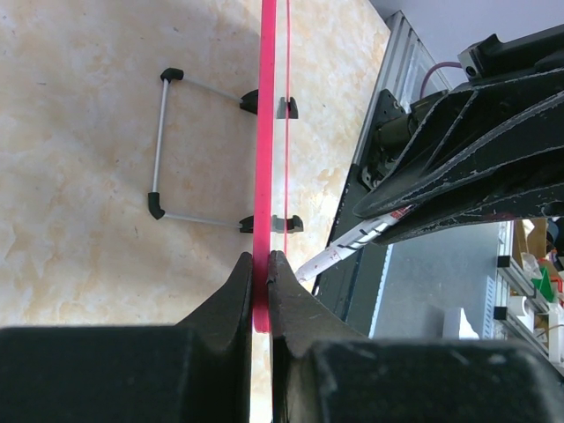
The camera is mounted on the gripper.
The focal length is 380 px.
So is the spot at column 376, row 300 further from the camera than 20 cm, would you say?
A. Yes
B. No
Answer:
A
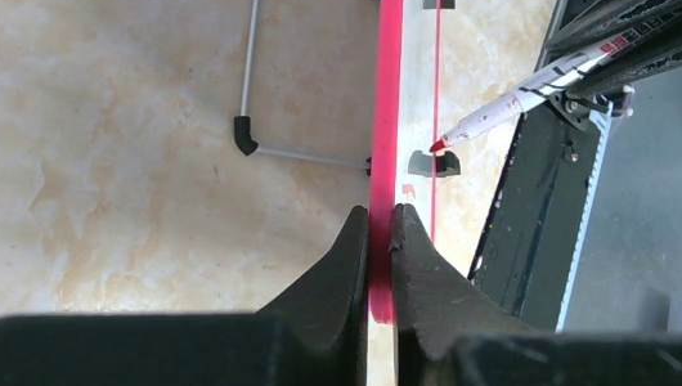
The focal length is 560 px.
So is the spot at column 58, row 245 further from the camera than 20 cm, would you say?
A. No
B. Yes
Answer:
B
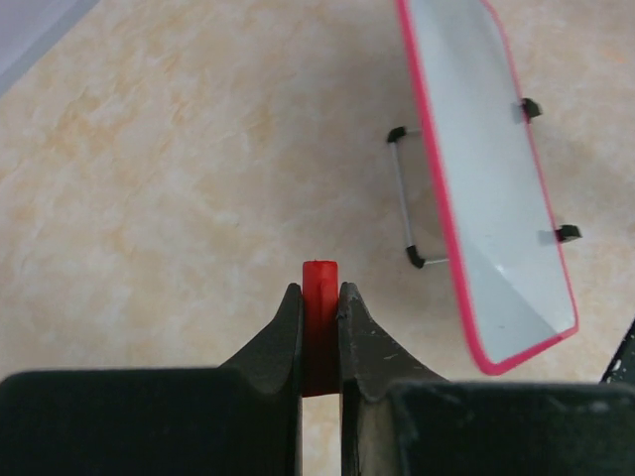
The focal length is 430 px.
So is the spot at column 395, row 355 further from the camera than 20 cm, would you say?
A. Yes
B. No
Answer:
B
